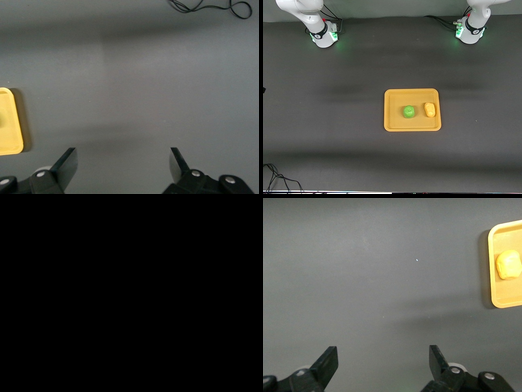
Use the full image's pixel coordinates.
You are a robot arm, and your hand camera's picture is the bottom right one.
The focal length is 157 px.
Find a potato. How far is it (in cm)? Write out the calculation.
Position in the image: (508, 265)
Edge pixels: (505, 251), (512, 278)
Apparent size = √((512 - 505)² + (278 - 251)²) = 28 px
Physical size ≈ 8.9 cm
Distance = focal length · physical size / apparent size = 157 · 8.9 / 28 = 49.9 cm
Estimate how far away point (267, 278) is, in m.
0.54
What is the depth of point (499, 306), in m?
0.52
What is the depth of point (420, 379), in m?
0.60
